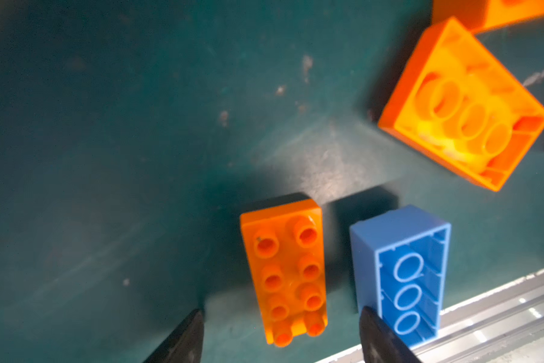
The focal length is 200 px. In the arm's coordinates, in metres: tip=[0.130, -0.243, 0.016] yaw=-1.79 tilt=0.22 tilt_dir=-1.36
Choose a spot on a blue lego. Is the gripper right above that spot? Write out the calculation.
Blue lego: pixel (400, 242)
Going straight down, the gripper lands at: (279, 315)
Offset right in the picture ≈ 0.044 m
Offset up in the picture ≈ 0.038 m
Picture right, in the arm's axes = (cos(yaw), sin(yaw)) = (cos(-1.79), sin(-1.79)) = (-0.217, -0.976)
Picture up, in the arm's axes = (-sin(yaw), cos(yaw)) = (0.976, -0.217)
Move = offset right × picture right + offset up × picture up = 0.044 × (-0.217, -0.976) + 0.038 × (0.976, -0.217) = (0.028, -0.051) m
Target = tip + move = (0.130, -0.243) + (0.028, -0.051) = (0.158, -0.294) m
Length of the move = √(0.028² + (-0.051)²) = 0.058 m
Lined up (within 0.02 m)? 0.058 ≥ 0.02, so no
